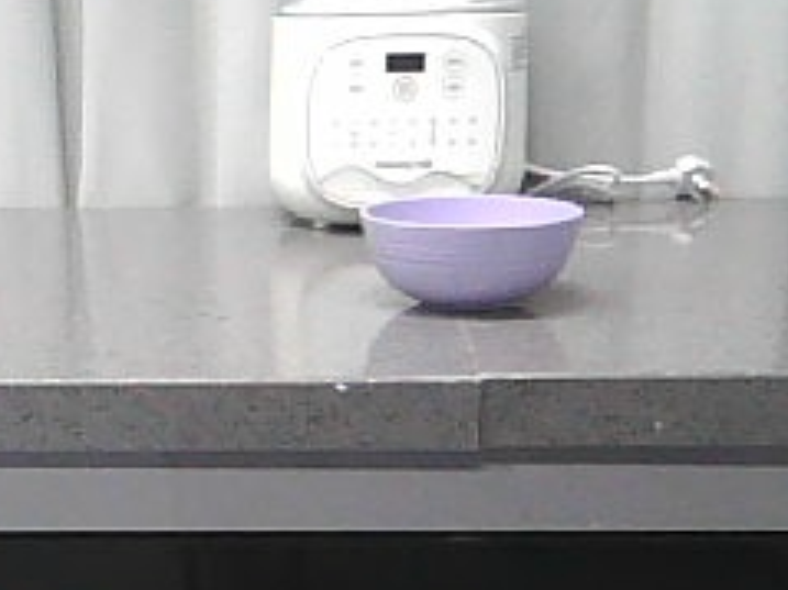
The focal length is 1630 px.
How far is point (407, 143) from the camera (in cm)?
124.2
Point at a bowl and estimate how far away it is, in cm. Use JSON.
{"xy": [483, 248], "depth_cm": 94.3}
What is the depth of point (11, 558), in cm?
90.5
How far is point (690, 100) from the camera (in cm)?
140.8
